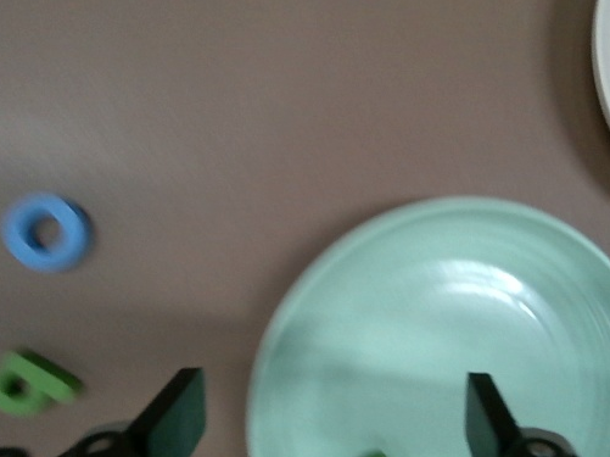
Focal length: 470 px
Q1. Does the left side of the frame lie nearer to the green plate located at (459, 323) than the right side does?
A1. No

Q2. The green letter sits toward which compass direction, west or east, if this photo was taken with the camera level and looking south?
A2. East

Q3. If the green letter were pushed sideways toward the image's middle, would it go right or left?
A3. Right

